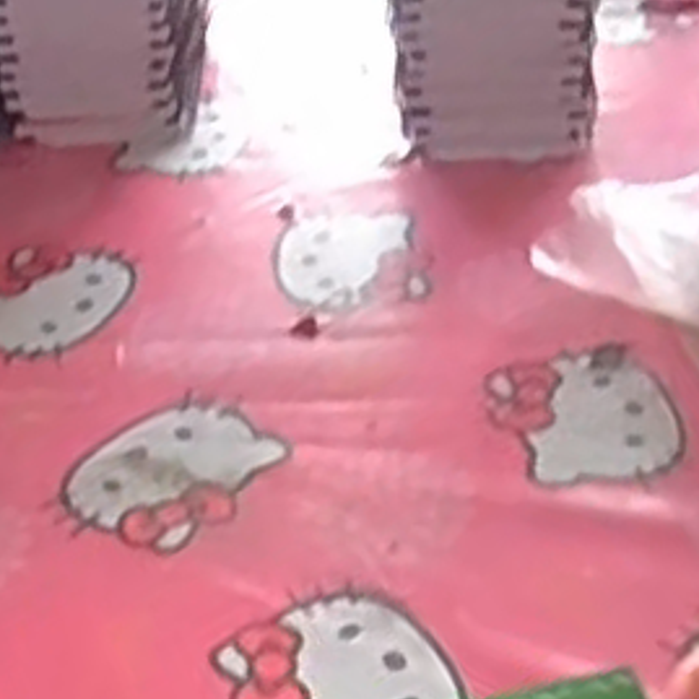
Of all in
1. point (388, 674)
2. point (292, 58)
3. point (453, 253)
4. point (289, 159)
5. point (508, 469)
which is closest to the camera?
point (388, 674)

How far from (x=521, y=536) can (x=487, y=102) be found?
0.913 feet

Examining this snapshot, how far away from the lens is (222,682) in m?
0.575

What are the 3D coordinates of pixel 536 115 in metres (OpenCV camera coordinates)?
(0.097, -0.121, 0.829)

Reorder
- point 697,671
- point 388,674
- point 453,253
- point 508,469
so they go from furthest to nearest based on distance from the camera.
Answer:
point 453,253, point 508,469, point 388,674, point 697,671

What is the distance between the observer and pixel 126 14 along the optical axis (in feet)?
2.732

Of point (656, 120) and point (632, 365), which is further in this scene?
point (656, 120)

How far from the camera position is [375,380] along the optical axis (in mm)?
701

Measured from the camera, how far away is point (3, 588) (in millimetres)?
616

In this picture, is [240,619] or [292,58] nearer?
[240,619]

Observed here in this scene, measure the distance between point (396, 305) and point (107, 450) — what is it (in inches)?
6.08

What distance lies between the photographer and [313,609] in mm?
596

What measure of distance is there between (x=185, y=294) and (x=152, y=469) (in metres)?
0.120

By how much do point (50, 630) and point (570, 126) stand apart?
391mm

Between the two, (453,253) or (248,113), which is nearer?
(453,253)

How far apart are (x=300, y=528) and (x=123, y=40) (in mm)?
326

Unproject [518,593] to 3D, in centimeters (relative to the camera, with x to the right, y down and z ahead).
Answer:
(6.2, 8.9, 60.1)

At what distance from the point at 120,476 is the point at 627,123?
1.204 ft

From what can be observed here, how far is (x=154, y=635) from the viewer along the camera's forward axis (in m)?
0.594

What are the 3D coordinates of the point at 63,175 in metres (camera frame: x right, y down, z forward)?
(-0.152, -0.092, 0.854)

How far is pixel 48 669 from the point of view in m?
0.583

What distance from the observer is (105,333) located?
73.7 centimetres

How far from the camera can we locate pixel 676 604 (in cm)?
59.3
